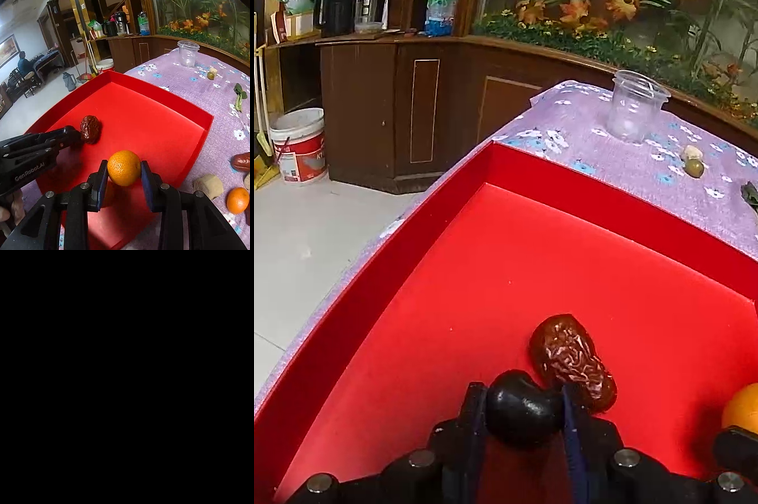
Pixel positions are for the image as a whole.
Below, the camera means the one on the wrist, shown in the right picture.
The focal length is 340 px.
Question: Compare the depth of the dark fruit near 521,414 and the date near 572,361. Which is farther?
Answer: The date.

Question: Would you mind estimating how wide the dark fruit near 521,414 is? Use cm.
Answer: About 2.8 centimetres.

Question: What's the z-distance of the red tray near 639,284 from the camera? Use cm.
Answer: About 20.3 centimetres.

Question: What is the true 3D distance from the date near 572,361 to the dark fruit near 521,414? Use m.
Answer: About 0.032 metres.

